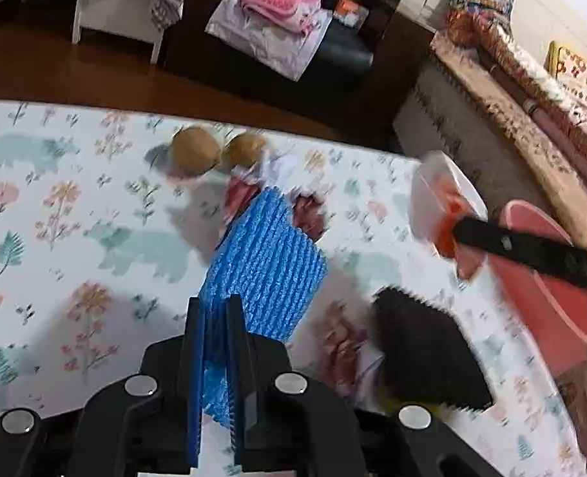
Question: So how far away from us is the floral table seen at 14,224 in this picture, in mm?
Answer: 198

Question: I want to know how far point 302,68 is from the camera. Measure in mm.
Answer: 1293

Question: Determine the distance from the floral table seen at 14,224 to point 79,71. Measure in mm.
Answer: 1286

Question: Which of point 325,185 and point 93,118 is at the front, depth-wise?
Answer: point 93,118

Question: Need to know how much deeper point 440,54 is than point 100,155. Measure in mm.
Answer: 999

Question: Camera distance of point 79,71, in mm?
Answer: 1181

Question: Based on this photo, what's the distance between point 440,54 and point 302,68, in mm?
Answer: 515

